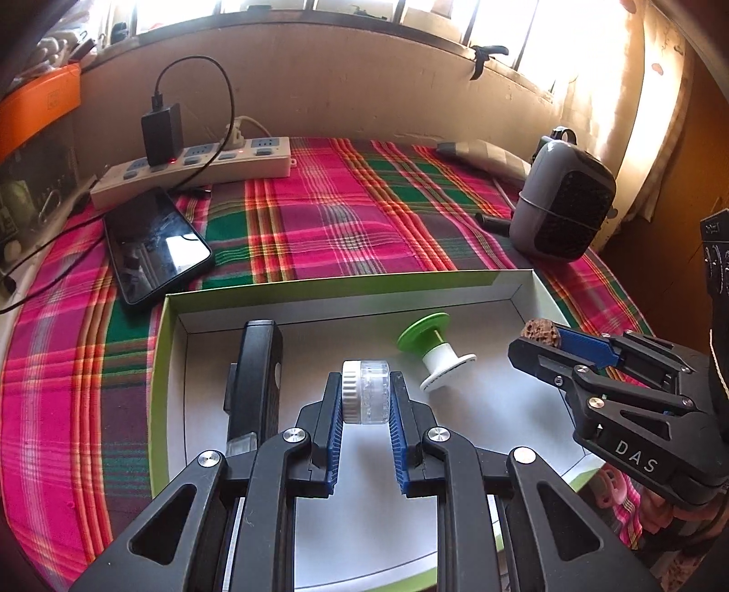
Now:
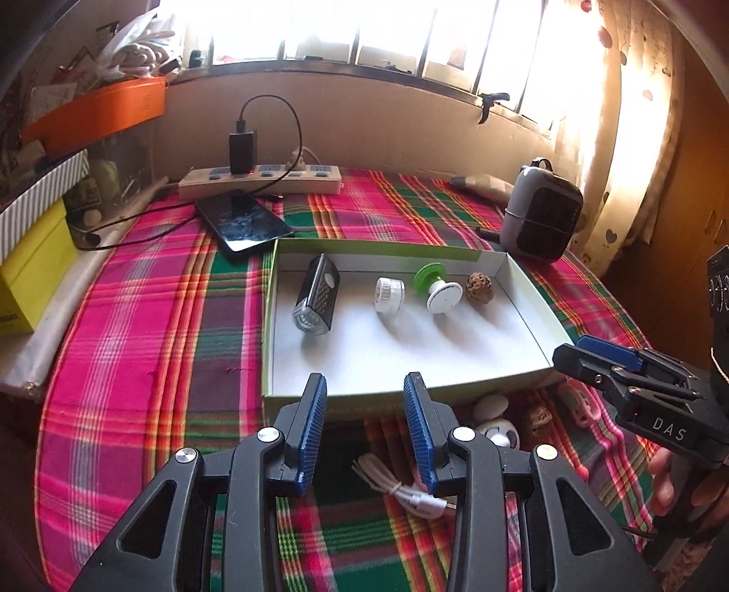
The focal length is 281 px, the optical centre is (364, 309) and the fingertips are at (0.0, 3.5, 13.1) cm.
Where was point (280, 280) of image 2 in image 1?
[190, 352]
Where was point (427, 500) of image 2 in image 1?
out of view
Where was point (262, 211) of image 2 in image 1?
[176, 221]
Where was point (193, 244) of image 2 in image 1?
[93, 287]
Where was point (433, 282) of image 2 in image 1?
[433, 347]
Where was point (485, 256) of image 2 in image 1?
[503, 276]
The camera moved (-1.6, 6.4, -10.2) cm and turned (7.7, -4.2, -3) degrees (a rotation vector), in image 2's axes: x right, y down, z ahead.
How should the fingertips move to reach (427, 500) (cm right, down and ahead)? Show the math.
In image 1: out of view, so can't triangulate
Depth by eye ≈ 12.0 cm
Right of the camera ≈ 3.3 cm
Down from the camera ≈ 10.0 cm
From the fingertips = (right, down, depth) - fingertips = (3.3, 10.0, 12.0) - (0.0, 3.5, 13.1) = (3.3, 6.5, -1.1) cm
Between the fingers? no
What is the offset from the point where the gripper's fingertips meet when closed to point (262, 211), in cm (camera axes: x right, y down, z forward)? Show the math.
In image 1: (176, 221)
Lens distortion: too large to triangulate
Depth by eye ≈ 30.9 cm
Right of the camera ≈ -12.4 cm
Down from the camera ≈ -11.8 cm
From the fingertips = (right, down, depth) - fingertips = (-12.4, -11.8, 30.9) - (0.0, 3.5, 13.1) = (-12.4, -15.3, 17.8) cm
Between the fingers? no
